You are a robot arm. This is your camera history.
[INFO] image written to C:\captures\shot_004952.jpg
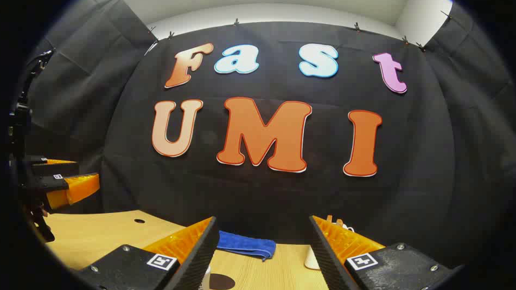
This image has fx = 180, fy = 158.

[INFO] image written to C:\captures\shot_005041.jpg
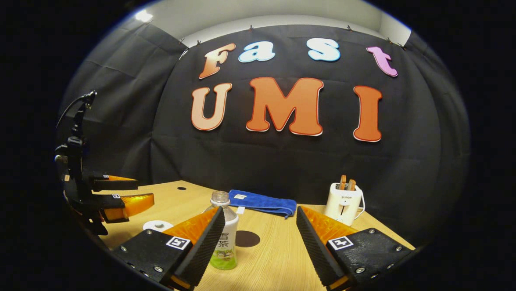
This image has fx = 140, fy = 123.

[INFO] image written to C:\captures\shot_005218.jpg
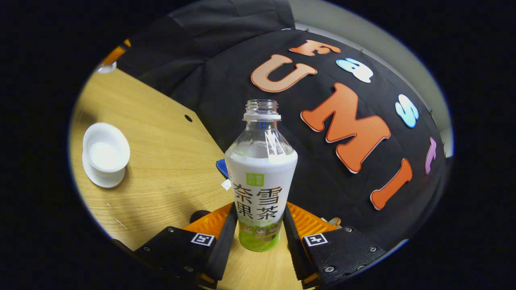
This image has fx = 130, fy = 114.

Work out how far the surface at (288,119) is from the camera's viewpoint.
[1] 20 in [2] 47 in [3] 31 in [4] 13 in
[1]
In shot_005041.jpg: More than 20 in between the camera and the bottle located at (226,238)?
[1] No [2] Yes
[1]
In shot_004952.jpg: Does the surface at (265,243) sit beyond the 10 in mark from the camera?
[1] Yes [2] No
[1]
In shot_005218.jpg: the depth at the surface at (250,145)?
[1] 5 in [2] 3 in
[2]
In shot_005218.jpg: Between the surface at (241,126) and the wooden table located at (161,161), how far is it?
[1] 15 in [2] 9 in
[1]
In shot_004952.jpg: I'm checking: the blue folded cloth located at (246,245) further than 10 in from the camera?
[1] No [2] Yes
[2]
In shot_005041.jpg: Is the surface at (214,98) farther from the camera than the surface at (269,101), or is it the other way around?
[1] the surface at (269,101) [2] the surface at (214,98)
[2]
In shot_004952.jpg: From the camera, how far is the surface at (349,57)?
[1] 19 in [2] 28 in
[2]
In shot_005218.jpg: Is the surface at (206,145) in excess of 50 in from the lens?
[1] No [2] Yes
[1]
